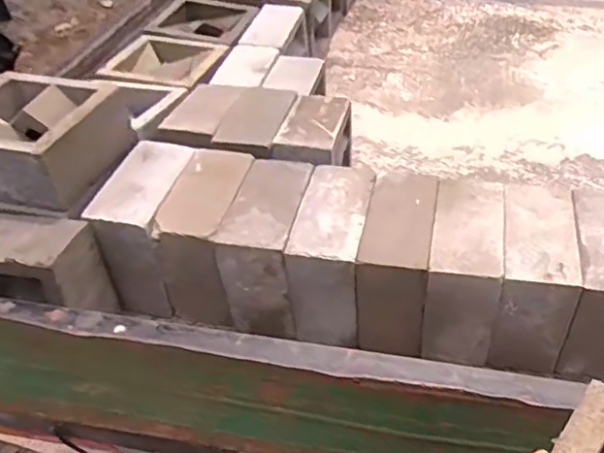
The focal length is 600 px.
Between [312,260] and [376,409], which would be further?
[312,260]

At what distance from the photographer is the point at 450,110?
145.5cm

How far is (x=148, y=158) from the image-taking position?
1.000 metres

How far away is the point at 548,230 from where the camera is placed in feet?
2.650

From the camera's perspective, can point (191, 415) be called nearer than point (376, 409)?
No

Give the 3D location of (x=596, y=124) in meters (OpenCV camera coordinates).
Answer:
(0.693, -0.241, 1.353)

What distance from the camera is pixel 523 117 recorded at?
1399 millimetres

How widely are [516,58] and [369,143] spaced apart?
0.540 m

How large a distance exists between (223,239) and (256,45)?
0.603 meters

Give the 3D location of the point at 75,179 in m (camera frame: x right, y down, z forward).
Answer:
(-0.318, -0.065, 0.900)

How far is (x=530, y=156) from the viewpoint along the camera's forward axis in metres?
1.309

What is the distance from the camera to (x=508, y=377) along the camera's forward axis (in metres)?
0.614

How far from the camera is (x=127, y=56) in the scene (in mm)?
1290

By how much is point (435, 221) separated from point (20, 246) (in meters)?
0.559

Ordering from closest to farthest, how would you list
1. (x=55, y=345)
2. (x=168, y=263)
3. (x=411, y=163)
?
(x=55, y=345)
(x=168, y=263)
(x=411, y=163)

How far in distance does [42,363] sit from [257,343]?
342 millimetres

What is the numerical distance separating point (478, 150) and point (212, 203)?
69.6cm

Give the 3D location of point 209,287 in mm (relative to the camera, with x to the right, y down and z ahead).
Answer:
(-137, 93, 927)

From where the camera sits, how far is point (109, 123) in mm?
976

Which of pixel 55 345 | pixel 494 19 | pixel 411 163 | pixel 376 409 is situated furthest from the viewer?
pixel 494 19

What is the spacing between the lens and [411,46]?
1696mm

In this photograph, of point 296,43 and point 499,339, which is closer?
point 499,339

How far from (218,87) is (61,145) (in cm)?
37.8
